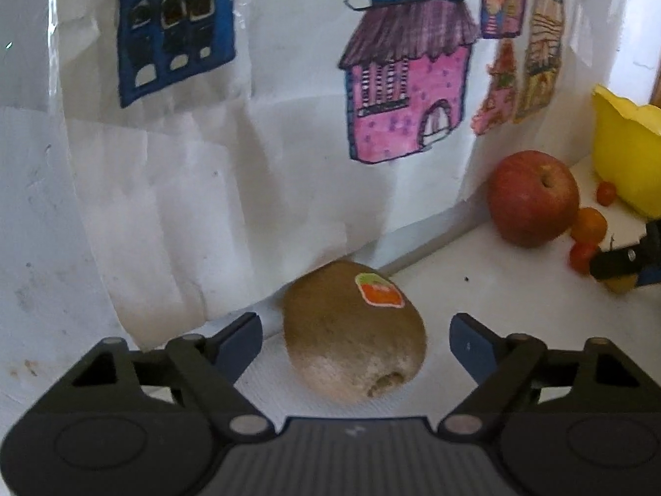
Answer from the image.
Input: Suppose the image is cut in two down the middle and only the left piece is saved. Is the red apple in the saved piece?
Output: No
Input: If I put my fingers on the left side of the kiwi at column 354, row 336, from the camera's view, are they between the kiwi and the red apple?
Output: No
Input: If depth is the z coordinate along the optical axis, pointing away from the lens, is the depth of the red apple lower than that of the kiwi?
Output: No
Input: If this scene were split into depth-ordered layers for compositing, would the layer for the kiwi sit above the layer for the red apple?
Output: Yes
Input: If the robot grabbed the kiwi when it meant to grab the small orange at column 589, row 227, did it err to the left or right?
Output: Left
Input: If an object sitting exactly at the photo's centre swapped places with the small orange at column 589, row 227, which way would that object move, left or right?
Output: Right
